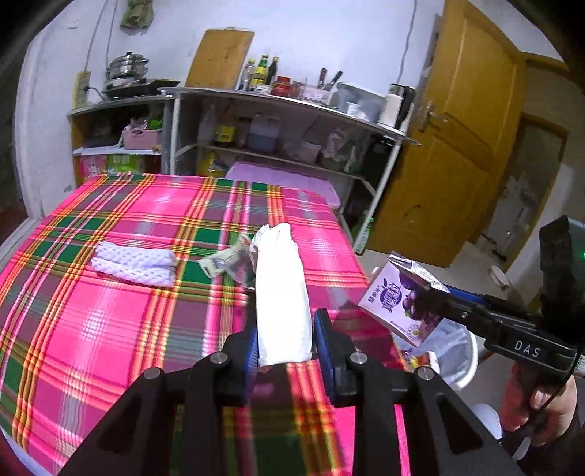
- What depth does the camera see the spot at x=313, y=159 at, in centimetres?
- 117.6 centimetres
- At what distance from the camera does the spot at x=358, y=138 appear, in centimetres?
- 117.9 centimetres
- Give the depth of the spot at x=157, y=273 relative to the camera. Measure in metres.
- 0.209 metres
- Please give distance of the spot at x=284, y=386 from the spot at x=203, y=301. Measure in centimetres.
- 11.8 centimetres
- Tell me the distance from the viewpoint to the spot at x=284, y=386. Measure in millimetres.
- 170 millimetres
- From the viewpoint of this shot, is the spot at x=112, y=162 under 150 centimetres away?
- Yes
